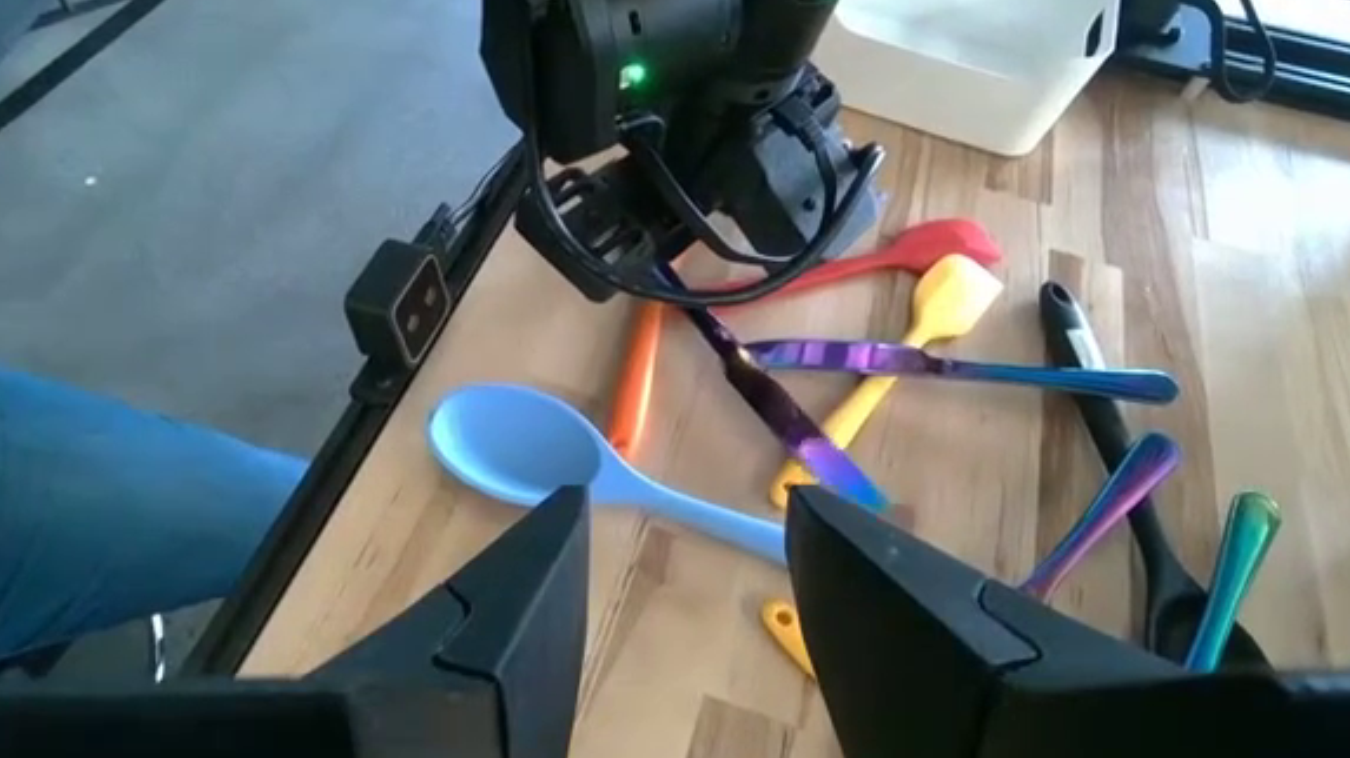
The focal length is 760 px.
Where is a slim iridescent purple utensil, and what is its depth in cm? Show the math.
Pixel: (877, 358)
Opposite edges: (747, 348), (1177, 387)
Size in the image = √((1177 − 747)² + (387 − 348)²) = 432 px
Physical size ≈ 21.8 cm
Depth = focal length × physical size / size in the image = 760 × 21.8 / 432 = 38.4 cm
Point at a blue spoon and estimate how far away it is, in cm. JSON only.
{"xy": [514, 443], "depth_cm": 35.8}
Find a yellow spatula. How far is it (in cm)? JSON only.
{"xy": [955, 295], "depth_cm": 43.2}
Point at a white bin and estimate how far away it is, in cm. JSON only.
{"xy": [1014, 52], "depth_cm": 55.5}
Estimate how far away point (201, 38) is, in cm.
183.0
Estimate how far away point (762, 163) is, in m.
0.309
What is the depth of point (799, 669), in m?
0.322
